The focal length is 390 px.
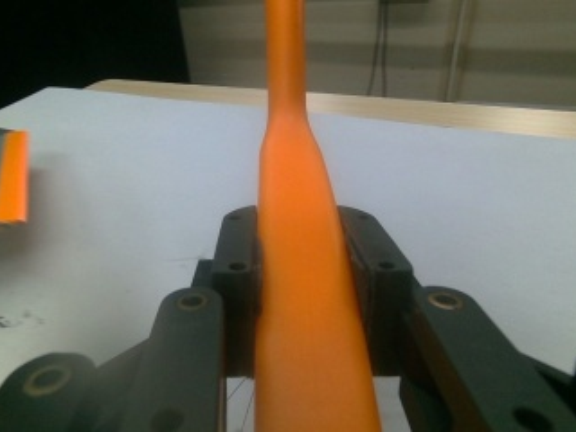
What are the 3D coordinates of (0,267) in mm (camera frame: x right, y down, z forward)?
(-190, 34, 245)

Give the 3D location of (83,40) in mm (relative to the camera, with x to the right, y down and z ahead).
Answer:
(-554, -476, 1018)

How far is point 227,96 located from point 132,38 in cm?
82.0

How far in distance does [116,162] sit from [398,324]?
33.3 centimetres

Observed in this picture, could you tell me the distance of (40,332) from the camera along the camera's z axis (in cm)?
20.1

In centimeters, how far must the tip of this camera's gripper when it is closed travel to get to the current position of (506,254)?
16.1

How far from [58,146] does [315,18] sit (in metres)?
1.190

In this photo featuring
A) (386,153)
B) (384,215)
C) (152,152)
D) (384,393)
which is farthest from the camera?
(152,152)

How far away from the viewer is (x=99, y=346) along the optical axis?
19.1 cm

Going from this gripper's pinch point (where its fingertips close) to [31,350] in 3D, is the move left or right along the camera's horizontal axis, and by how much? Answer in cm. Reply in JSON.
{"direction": "left", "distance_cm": 13.3}

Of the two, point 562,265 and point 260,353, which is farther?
point 562,265

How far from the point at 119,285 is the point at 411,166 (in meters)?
0.221

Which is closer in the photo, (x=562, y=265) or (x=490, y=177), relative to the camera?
(x=562, y=265)

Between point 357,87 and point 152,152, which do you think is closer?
point 152,152

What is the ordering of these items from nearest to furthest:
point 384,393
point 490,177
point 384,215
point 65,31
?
point 384,393
point 384,215
point 490,177
point 65,31

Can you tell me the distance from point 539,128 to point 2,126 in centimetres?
58.2

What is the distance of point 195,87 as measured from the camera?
21.87 inches

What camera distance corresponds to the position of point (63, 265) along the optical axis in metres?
0.242

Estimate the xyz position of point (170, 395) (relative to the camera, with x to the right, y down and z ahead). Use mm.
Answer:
(-15, 23, 49)

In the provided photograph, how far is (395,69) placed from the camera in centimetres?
137.0

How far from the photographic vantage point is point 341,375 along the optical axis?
0.233 feet

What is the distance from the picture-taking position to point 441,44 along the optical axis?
50.78 inches

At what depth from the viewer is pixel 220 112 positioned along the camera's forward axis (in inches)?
16.55

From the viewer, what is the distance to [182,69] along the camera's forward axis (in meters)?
1.324

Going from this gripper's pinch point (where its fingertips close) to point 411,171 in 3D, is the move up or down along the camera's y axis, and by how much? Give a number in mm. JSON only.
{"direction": "up", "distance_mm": 39}

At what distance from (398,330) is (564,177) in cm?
26.0

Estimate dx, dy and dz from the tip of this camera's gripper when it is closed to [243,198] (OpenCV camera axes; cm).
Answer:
(-3.4, -1.9, 17.2)
